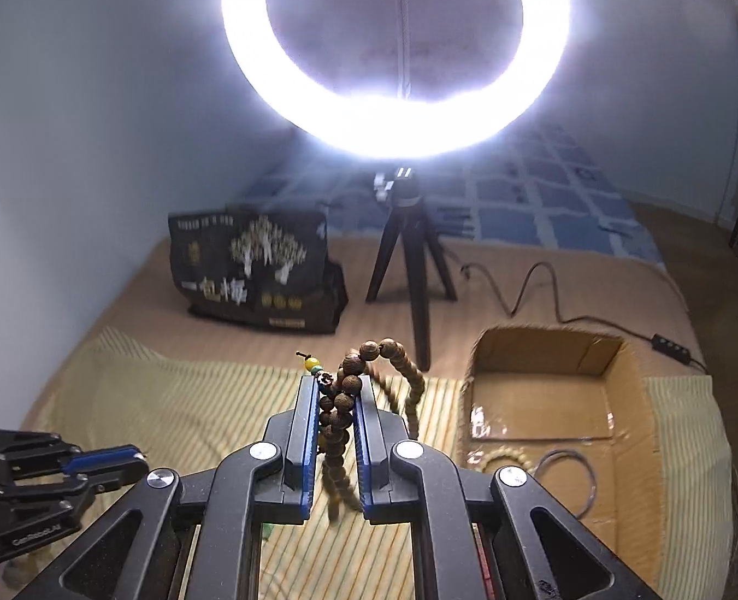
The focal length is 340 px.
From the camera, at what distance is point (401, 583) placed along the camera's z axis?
7.56 inches

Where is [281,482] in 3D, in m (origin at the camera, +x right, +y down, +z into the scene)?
(-0.020, 0.043, 0.069)

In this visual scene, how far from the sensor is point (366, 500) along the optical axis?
6.5 cm

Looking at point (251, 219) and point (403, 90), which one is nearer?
point (403, 90)

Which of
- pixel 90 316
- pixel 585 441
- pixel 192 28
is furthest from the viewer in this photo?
pixel 192 28

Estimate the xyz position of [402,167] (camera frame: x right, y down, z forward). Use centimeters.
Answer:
(3.1, -11.5, 27.8)

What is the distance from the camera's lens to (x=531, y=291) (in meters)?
0.418

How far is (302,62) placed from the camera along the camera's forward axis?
0.202 metres

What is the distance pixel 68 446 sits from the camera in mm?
139

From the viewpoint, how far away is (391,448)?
8.0 centimetres

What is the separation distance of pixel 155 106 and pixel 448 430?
76.4 cm

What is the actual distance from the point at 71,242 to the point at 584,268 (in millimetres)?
837

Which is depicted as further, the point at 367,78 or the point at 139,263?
the point at 139,263

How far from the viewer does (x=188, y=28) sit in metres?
0.509

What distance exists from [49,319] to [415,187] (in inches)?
23.21

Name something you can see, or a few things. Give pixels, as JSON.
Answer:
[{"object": "cardboard box", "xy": [631, 427]}, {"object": "wooden bead necklace", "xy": [342, 405]}]

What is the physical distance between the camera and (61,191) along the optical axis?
35.7cm

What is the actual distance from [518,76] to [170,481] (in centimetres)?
29.8
